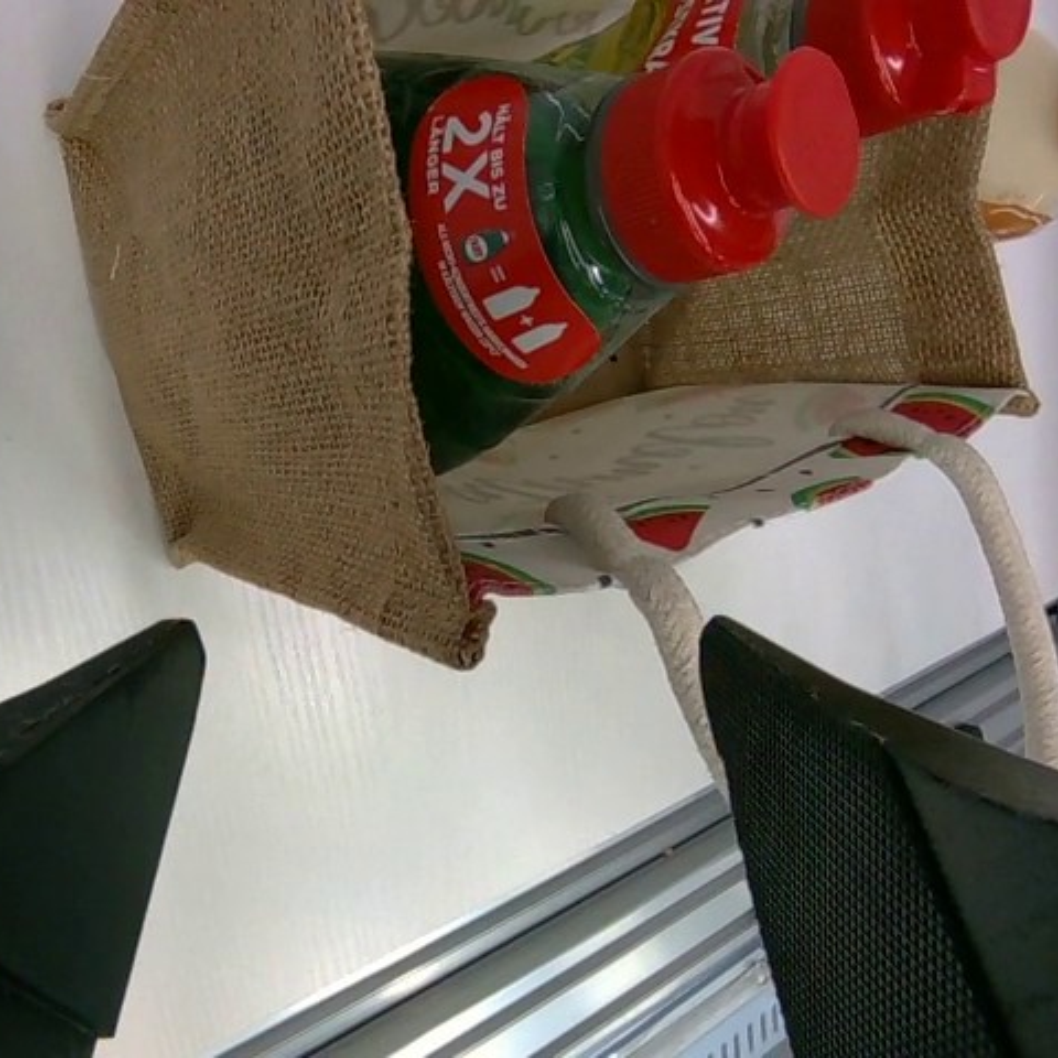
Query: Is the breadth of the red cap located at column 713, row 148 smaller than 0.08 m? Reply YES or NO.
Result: YES
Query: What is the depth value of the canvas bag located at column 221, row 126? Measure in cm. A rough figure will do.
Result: 17 cm
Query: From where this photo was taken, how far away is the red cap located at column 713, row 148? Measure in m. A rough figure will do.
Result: 0.11 m
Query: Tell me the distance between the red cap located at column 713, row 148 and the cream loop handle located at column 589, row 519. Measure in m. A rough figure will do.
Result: 0.08 m
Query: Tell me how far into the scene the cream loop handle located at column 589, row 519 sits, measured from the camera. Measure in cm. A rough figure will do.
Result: 18 cm
